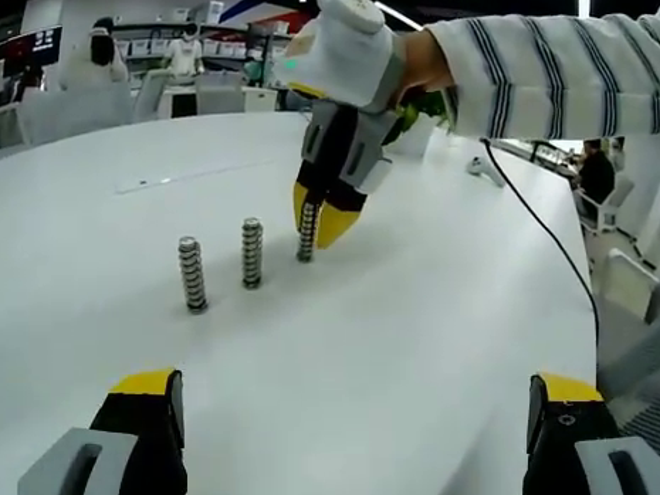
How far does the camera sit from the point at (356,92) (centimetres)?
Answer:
17.1
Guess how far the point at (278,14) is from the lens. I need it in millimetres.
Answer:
4917
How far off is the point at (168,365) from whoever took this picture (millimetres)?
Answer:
161
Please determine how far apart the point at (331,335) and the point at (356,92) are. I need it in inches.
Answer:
6.5
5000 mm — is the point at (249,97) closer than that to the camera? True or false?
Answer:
True.
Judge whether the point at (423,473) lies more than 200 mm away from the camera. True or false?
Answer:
False.
